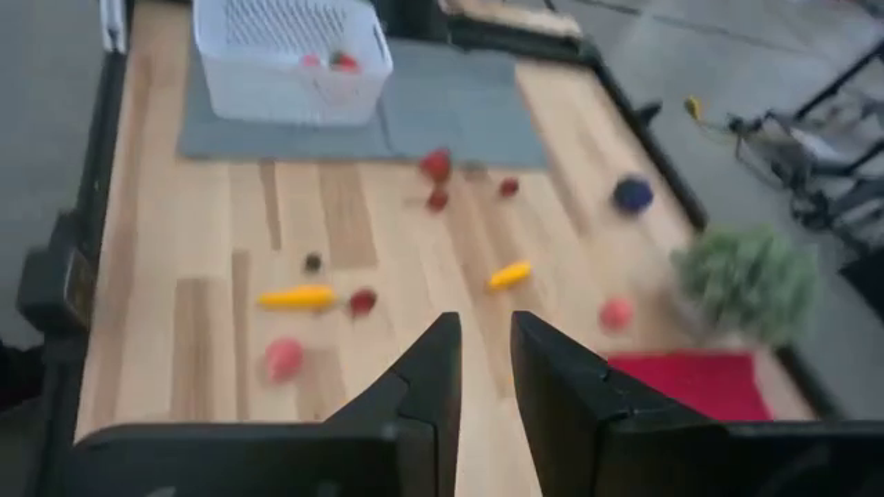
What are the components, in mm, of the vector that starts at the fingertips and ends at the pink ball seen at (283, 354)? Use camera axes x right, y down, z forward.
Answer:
(-133, 61, 233)
